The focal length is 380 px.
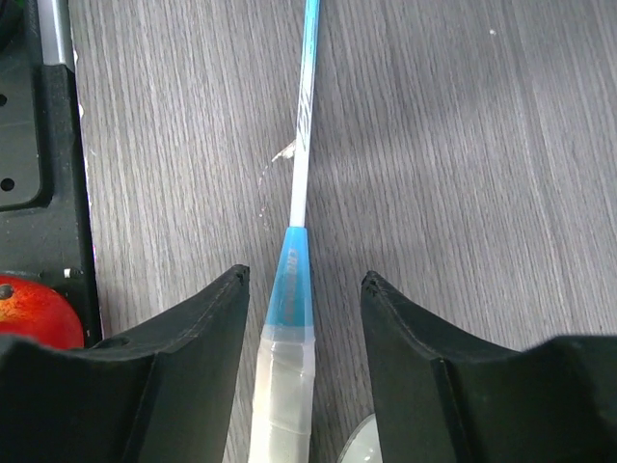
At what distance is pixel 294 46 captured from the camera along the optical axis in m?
0.193

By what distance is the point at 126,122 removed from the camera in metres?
0.185

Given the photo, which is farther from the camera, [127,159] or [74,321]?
[127,159]

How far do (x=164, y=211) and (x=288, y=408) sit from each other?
10.7 cm

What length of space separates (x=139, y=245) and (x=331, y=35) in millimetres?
144

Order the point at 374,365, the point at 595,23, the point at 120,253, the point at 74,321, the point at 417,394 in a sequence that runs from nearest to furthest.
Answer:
the point at 417,394, the point at 374,365, the point at 74,321, the point at 120,253, the point at 595,23

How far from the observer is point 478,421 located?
0.054 meters

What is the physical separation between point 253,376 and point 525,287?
14.1 centimetres

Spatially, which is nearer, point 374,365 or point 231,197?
point 374,365

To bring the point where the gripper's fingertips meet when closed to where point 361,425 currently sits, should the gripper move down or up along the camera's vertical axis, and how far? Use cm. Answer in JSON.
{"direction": "down", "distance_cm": 7.4}

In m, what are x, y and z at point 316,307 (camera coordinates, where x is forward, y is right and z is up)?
(0.181, 0.003, -0.036)

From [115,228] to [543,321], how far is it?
0.214 m

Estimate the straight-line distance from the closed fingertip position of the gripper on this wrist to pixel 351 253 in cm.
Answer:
4.3

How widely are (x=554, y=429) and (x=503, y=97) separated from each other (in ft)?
0.646

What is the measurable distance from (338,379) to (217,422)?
87 millimetres

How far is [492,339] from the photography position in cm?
18.3

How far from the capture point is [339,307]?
0.596ft

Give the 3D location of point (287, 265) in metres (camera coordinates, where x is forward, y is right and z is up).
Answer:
(0.165, -0.010, -0.015)

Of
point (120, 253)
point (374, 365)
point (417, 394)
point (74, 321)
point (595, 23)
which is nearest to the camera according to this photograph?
point (417, 394)

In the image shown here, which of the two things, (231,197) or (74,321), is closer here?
(74,321)

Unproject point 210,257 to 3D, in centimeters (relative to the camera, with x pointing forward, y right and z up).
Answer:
(18.1, -4.8, -1.2)

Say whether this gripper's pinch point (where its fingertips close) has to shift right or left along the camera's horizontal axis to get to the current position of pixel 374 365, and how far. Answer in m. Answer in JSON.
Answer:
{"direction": "right", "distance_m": 0.023}

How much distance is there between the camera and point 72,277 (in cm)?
17.5

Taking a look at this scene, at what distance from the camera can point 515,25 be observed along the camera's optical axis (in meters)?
0.200

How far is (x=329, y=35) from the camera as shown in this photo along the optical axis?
7.67 inches

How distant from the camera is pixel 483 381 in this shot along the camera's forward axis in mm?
47

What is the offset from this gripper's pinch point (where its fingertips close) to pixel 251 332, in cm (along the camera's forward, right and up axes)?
(2.9, -2.5, -3.0)
